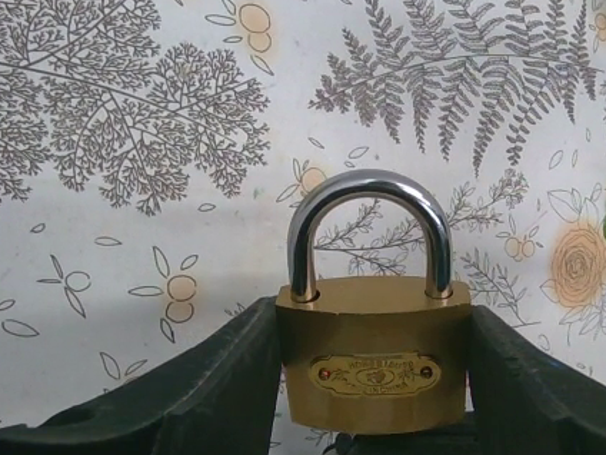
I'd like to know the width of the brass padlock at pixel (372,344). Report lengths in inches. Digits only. 2
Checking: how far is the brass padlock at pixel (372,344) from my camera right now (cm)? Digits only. 13
